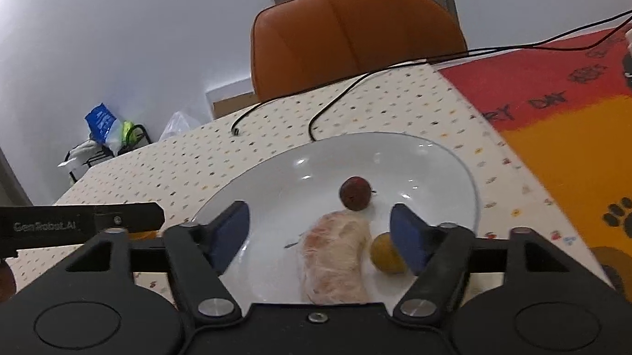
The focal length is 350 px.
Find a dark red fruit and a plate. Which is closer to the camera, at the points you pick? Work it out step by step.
Dark red fruit: at (355, 193), depth ≈ 25.0 cm
Plate: at (291, 189), depth ≈ 29.3 cm
Comparison: 25.0 < 29.3
Closer: dark red fruit
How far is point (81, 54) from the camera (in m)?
1.704
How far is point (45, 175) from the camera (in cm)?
205.4
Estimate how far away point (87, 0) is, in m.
1.579
